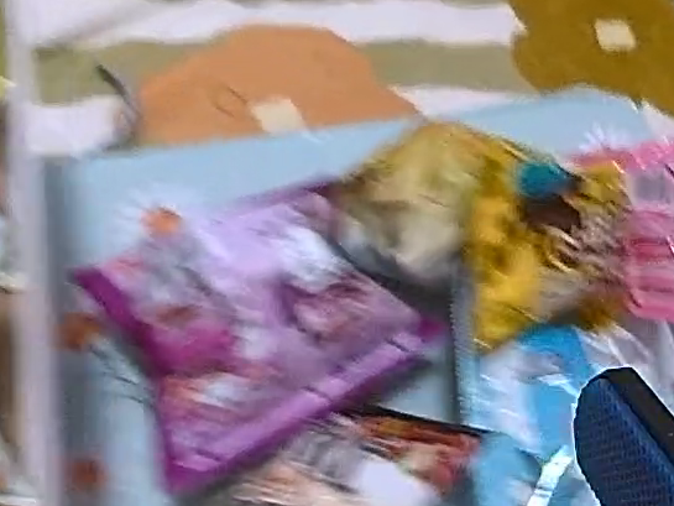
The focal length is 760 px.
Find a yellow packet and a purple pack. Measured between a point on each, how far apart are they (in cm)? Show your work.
Yellow packet: pixel (547, 228), depth ≈ 28.1 cm
Purple pack: pixel (251, 329), depth ≈ 27.6 cm
Gap in the image plane ≈ 12.0 cm
Depth gap = 28.1 − 27.6 = 0.5 cm
Total distance = √(gap in the image plane² + depth gap²) = √(12.0² + 0.5²) = 12.0 cm
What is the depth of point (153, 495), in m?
0.303
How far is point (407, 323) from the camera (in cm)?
30.0
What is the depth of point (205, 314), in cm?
27.7
